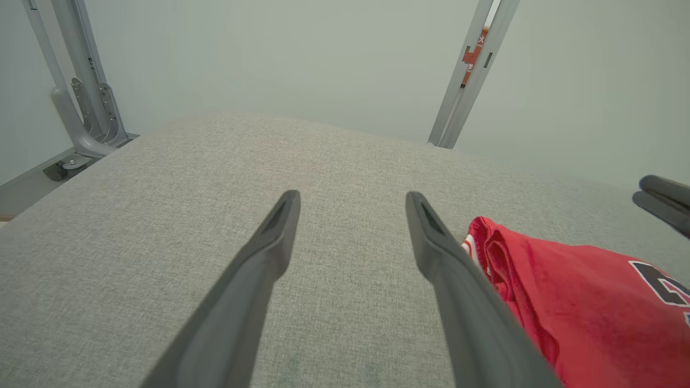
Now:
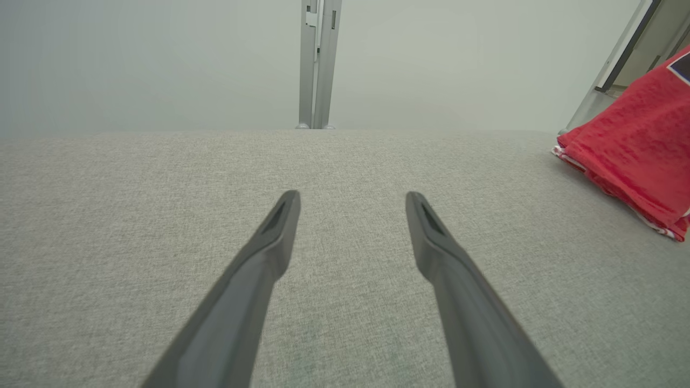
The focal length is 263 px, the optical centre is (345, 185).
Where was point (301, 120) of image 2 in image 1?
[429, 140]
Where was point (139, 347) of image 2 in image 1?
[383, 260]
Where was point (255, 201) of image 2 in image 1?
[434, 196]
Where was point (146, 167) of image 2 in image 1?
[354, 154]
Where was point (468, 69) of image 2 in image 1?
[612, 125]
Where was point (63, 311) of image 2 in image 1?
[336, 227]
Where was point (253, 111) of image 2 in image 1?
[391, 125]
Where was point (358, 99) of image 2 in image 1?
[488, 133]
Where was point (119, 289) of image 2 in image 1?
[364, 225]
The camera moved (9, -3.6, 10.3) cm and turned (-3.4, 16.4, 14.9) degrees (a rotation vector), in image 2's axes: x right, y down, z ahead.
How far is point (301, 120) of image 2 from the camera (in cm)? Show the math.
Match in image 1: (429, 140)
Lens distortion: small
Corrected for the turn = (429, 140) rotated by (3.4, -16.4, -14.9) degrees = (337, 116)
Disparity in x = 337 - 301 = 36 px
Pixels from centre = 337 - 345 = -8 px
Depth = (focal length · move right - pixels from centre · move ahead) / disparity = (263 · 9 - (-8) · 10.3) / 36 = (2367 - (-82.4)) / 36 = 2449.4 / 36 = 68.0 cm
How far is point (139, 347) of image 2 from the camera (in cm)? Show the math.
Match in image 1: (383, 260)
Lens distortion: too large to triangulate
Estimated depth ≈ 13.2 cm
